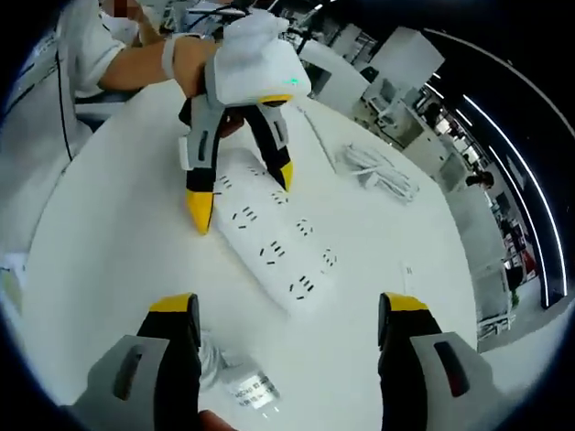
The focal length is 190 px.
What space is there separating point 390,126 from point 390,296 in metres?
3.415

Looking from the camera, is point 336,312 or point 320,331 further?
point 336,312

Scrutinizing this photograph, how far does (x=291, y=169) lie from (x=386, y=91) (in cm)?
333.7

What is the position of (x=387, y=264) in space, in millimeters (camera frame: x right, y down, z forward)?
(174, 86, 296)

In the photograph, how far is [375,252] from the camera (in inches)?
11.73

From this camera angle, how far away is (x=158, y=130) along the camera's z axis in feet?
0.753

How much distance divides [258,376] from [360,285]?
188 mm

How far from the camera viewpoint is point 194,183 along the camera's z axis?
16.1 centimetres

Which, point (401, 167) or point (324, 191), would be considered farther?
point (401, 167)

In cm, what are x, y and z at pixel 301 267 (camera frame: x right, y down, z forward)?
(1.4, 5.3, 19.0)

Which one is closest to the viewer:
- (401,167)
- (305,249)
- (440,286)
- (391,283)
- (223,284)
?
(223,284)

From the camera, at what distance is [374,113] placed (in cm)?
260.8

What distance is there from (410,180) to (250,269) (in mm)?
422

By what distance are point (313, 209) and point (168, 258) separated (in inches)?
8.05

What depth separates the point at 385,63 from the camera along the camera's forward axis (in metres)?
2.605

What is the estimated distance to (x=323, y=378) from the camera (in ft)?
0.529

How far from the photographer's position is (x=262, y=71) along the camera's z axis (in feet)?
0.354

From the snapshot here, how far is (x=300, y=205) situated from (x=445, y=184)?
2.048 metres

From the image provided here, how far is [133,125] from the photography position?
0.691 feet

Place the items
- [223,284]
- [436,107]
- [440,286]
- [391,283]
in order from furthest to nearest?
[436,107] → [440,286] → [391,283] → [223,284]

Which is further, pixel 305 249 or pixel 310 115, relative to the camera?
pixel 310 115

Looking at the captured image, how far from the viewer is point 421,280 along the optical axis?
322 mm

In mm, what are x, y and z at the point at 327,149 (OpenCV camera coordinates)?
(84, -140, 388)
